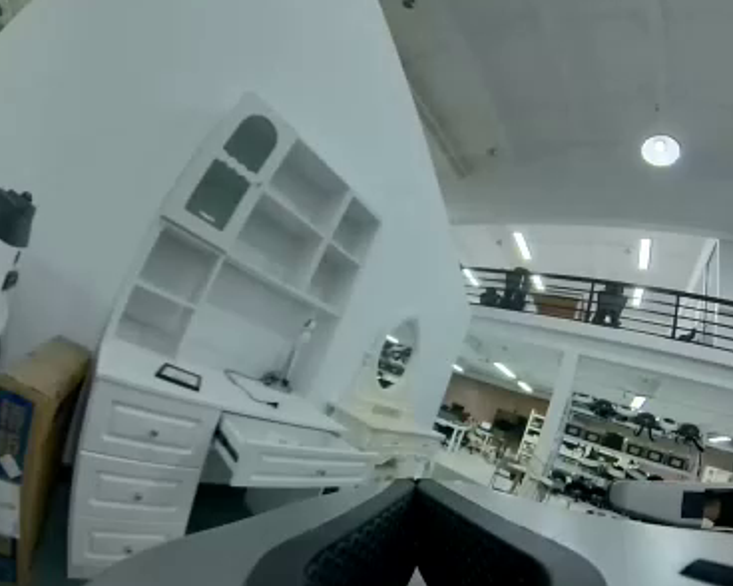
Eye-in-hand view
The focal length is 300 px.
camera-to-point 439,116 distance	5.19 m.
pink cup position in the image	Pink cup not found.
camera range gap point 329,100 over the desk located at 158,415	0.94 m.
